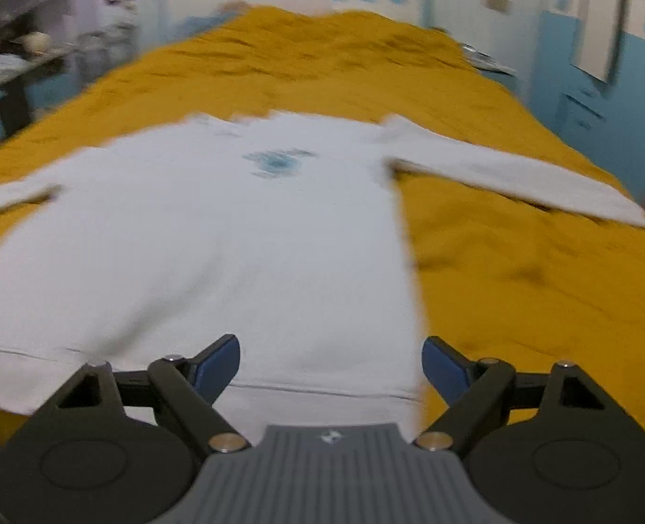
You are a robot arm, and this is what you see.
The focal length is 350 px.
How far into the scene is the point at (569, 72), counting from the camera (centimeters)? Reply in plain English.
In camera coordinates, the point at (569, 72) has a depth of 141.1 centimeters.
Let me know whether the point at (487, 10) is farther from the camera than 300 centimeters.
No
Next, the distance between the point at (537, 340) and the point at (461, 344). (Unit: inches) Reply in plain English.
A straight line from the point at (537, 340) to the point at (461, 344) would be 2.5 inches long.
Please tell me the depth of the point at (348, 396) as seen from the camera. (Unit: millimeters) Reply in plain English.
The z-distance from the camera to the point at (348, 396) is 182 millimeters.
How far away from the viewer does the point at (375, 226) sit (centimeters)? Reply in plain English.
The estimated depth of the point at (375, 226) from the camera is 31.6 centimeters.
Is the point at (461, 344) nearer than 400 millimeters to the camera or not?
Yes
